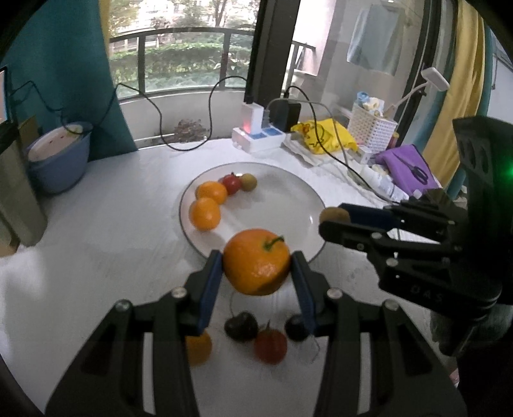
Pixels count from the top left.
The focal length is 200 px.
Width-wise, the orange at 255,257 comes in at 39 millimetres.
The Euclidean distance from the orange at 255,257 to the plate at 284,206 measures 168 millimetres.
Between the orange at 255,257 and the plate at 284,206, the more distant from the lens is the plate.
